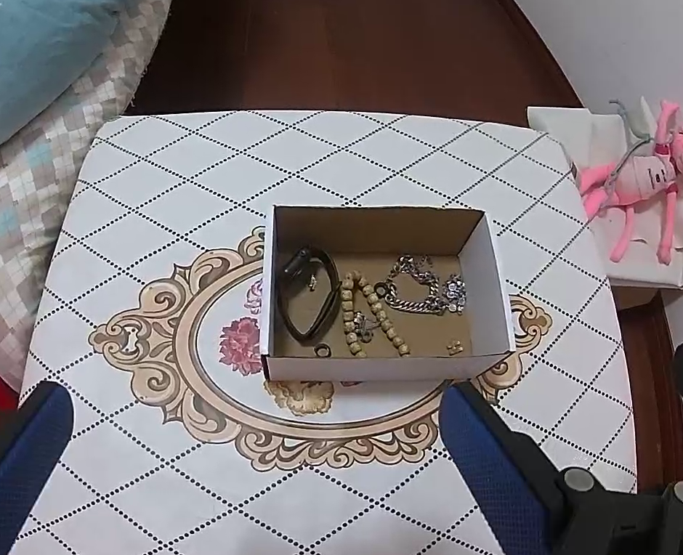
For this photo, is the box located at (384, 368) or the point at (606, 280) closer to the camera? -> box located at (384, 368)
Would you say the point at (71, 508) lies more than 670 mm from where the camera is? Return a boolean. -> False
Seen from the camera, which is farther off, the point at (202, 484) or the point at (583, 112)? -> point at (583, 112)
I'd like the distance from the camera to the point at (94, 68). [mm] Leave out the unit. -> 474
